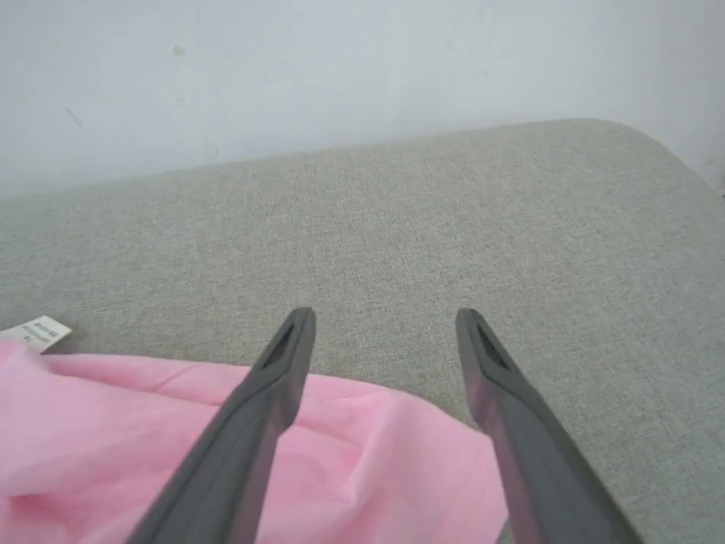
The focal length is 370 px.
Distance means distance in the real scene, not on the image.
- d(the spot at pixel [548, 375], the spot at pixel [294, 440]): 13.4 centimeters
- the spot at pixel [230, 118] distance from the spot at pixel [658, 31]: 50.7 centimeters
- lens-to-spot at pixel [548, 375] distance: 19.2 centimeters
